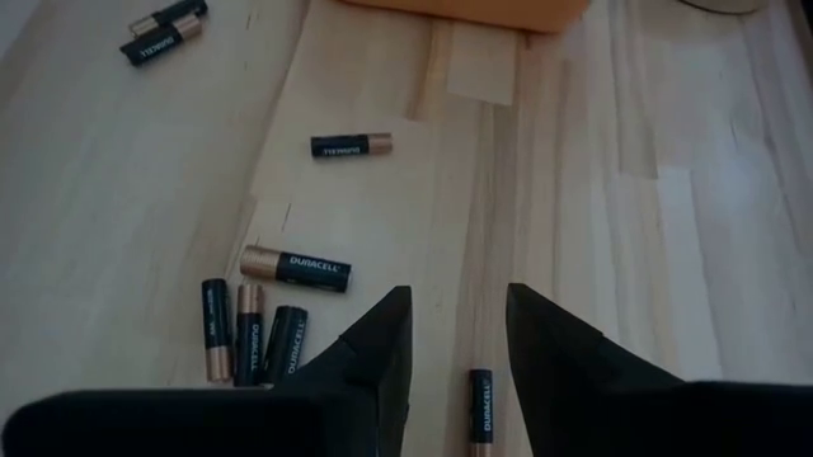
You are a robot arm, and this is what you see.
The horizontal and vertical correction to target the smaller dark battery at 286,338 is 6.2 cm left and 4.7 cm down.
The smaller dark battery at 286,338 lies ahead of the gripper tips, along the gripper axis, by 5.1 cm.
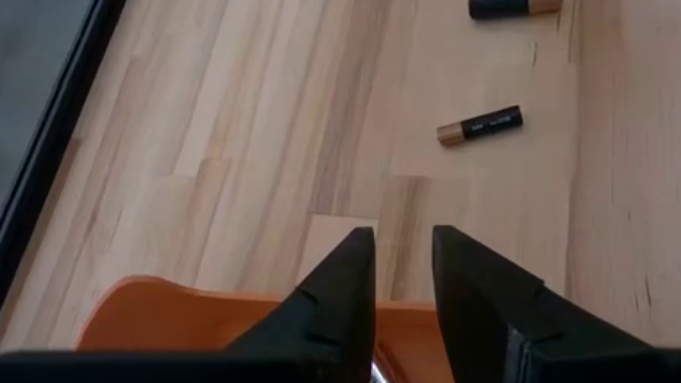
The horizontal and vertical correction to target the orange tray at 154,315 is 10.3 cm left and 8.3 cm down.
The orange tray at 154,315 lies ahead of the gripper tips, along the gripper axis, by 8.4 cm.
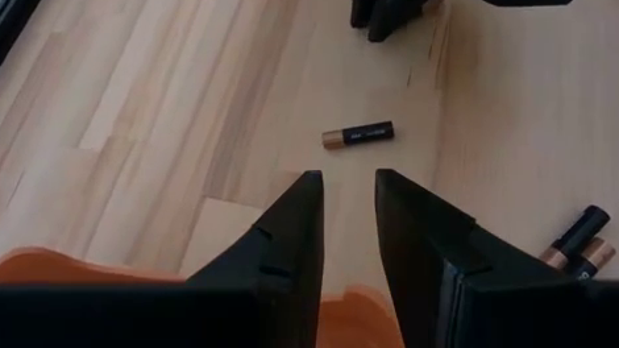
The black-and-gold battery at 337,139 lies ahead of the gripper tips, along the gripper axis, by 14.1 cm.
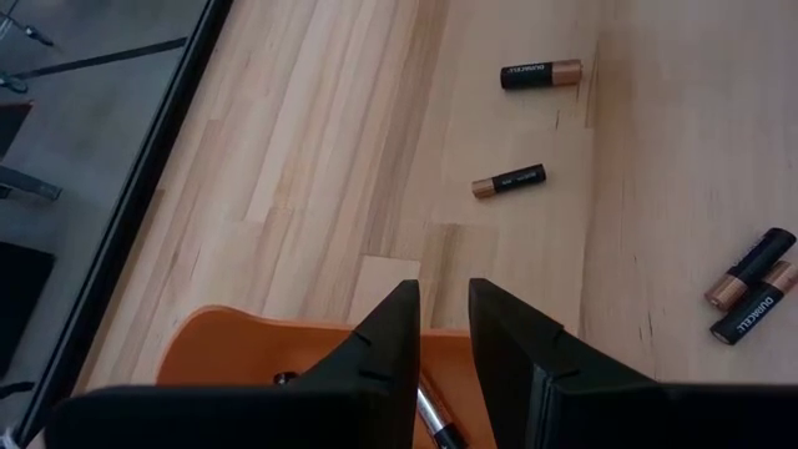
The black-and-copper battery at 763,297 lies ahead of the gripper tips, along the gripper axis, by 5.5 cm.
